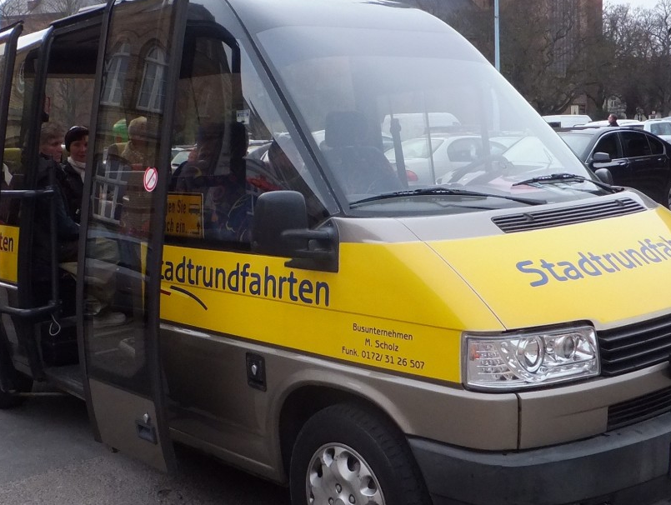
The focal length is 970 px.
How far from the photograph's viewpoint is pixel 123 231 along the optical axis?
4513mm

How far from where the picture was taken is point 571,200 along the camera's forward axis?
4288mm

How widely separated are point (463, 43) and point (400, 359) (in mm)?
2176

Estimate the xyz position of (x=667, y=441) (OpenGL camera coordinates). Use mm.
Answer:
(1210, -689, -3466)

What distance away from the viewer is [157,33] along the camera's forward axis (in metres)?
4.39

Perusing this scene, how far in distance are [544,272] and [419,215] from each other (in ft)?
1.80

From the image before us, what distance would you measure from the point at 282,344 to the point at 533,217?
3.76ft

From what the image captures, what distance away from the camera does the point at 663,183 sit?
16.3 meters

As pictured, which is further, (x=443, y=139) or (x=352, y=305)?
(x=443, y=139)

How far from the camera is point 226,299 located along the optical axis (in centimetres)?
428

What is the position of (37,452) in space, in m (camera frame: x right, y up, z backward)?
(-1.79, -1.21, -5.88)

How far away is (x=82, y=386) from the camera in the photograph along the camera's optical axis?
5144 mm

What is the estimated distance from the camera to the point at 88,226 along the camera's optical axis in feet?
15.5

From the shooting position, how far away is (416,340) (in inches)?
136

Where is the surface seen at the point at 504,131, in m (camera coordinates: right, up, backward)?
(0.83, 0.59, -4.72)

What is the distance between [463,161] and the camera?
4367mm

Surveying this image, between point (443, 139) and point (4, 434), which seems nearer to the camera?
point (443, 139)

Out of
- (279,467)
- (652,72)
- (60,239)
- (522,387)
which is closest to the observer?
(522,387)

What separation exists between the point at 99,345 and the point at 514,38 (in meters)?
55.1

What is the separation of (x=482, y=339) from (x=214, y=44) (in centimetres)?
203

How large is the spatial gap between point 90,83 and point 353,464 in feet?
14.0

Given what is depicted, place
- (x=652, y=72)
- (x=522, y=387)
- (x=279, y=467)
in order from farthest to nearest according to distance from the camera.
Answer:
(x=652, y=72)
(x=279, y=467)
(x=522, y=387)

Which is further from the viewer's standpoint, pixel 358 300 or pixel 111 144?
pixel 111 144
